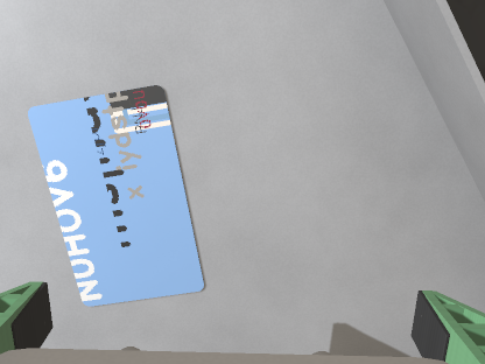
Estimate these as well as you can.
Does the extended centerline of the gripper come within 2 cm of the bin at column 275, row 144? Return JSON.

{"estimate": false}

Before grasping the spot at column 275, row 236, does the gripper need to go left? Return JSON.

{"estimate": false}

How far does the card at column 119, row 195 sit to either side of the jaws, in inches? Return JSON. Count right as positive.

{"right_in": -1.9}

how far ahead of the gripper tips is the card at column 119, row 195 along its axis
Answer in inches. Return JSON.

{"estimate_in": 3.1}

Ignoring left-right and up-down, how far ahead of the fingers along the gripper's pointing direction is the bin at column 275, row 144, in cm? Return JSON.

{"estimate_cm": 7.9}

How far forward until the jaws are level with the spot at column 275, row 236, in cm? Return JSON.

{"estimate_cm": 7.8}

